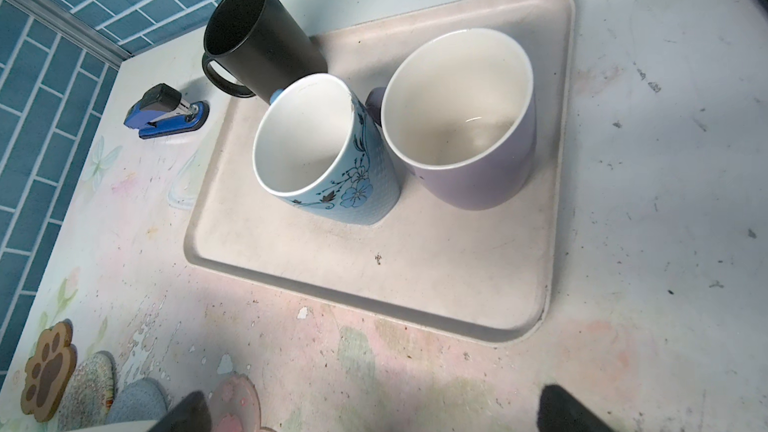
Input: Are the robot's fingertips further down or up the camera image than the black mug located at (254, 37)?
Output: down
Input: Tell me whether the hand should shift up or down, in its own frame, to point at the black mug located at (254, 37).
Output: up
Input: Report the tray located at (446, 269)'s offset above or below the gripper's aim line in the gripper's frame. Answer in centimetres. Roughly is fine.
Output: 6 centimetres down
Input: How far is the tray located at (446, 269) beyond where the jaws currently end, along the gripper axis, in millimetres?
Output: 147 millimetres
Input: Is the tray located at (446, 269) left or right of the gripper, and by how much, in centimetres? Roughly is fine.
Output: 6 centimetres right
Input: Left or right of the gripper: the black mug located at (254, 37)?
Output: left
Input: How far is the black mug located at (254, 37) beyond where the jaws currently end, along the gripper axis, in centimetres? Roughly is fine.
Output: 27 centimetres
